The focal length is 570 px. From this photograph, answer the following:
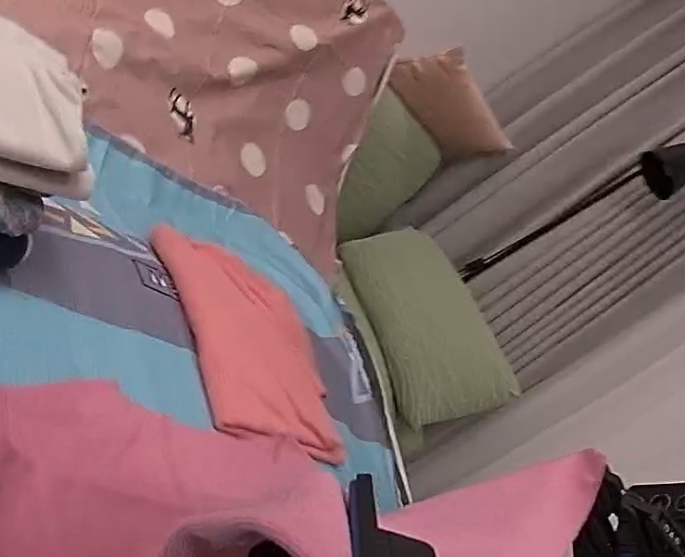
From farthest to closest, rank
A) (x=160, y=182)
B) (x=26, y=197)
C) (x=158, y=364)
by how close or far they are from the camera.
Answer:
1. (x=160, y=182)
2. (x=158, y=364)
3. (x=26, y=197)

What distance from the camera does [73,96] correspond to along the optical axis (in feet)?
0.97

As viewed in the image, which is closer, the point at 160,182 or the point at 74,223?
the point at 74,223

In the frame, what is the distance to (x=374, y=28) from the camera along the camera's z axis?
132.7 cm

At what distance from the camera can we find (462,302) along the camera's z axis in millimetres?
1403

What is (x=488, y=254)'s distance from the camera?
162.4 cm

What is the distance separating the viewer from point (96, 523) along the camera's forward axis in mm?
287

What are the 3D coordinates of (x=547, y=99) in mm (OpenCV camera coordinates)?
(646, -584, 1693)

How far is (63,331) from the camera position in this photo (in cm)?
36.9

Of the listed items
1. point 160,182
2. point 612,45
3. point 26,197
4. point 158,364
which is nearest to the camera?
point 26,197

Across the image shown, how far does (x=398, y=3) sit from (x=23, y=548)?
1.52 meters

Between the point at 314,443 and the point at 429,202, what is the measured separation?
1.34 meters

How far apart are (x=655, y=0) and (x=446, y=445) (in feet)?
5.35

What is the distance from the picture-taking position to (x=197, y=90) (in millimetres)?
975

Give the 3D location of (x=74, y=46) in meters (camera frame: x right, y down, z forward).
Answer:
(-0.373, -0.338, 0.704)

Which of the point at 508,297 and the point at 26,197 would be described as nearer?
the point at 26,197

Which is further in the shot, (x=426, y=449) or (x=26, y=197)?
(x=426, y=449)

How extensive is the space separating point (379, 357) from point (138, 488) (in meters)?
1.00

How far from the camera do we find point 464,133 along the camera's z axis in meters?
1.59

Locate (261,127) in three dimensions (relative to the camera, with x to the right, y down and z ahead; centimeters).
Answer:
(-16.1, -30.8, 112.7)

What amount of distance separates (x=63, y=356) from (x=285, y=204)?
82.8cm

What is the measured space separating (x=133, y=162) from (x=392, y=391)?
77.4 centimetres

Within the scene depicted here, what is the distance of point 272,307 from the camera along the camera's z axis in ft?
2.15
